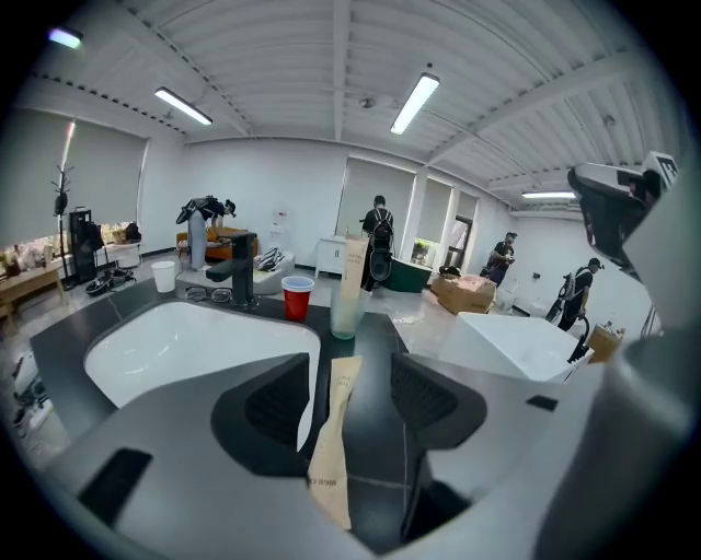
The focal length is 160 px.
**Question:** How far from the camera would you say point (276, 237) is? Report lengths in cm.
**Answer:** ~284.5 centimeters.

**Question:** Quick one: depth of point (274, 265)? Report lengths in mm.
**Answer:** ~2225 millimeters.

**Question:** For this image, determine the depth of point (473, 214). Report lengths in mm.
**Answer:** ~3467 millimeters.

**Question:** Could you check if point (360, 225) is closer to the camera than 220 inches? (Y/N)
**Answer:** Y.

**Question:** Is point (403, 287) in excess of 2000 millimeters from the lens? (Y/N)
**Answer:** Y.

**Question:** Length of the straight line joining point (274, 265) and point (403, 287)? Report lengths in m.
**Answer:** ~2.316 meters.

